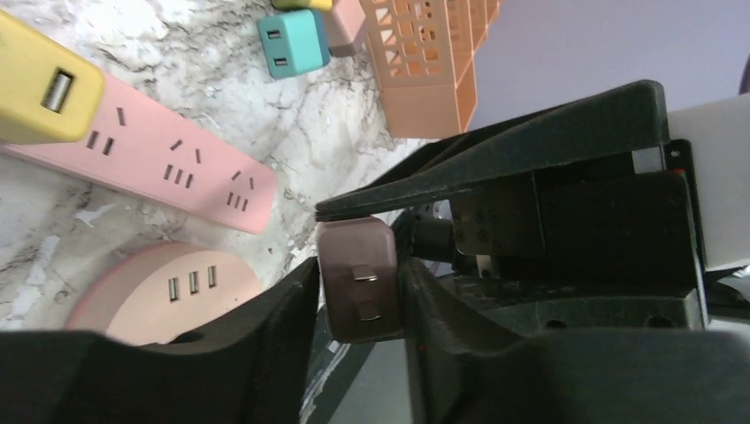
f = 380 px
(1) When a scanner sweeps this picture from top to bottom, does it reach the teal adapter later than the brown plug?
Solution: no
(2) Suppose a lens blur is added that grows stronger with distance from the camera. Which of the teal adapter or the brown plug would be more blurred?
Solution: the teal adapter
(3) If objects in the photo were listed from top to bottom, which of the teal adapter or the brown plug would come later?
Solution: the brown plug
